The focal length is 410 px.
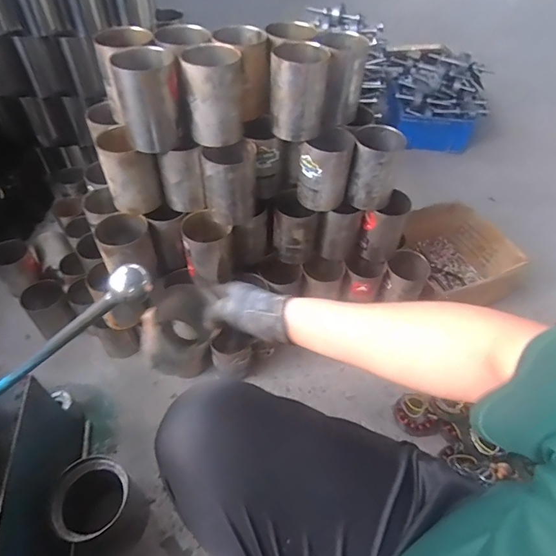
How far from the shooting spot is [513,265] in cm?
107.5

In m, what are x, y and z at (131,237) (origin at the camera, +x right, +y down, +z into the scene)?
(-0.281, -0.078, 0.786)

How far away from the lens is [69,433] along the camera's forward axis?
79.1cm

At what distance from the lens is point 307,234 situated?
2.705 ft

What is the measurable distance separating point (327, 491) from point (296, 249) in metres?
0.500

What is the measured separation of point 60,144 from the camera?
128.6 centimetres

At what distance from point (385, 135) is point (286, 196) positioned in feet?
0.715

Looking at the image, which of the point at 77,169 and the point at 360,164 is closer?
the point at 360,164

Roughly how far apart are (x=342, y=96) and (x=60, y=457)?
81.3cm

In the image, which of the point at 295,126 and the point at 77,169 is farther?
the point at 77,169

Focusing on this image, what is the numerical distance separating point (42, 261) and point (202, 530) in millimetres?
928

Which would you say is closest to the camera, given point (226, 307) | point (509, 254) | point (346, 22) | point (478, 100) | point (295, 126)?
point (226, 307)

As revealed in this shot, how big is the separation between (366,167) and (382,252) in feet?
0.706

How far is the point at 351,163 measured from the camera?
2.410 feet

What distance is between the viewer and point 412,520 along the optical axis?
0.418m

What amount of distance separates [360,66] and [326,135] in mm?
124

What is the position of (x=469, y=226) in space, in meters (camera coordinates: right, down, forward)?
(0.565, -0.154, 1.191)

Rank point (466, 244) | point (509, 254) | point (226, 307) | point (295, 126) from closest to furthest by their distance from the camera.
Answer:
point (226, 307) → point (295, 126) → point (509, 254) → point (466, 244)

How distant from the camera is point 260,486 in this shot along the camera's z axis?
0.404 metres

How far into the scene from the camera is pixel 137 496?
2.528ft

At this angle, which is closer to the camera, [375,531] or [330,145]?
[375,531]

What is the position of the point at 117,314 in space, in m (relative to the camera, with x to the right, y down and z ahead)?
(-0.341, 0.077, 0.869)

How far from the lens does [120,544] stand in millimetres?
728
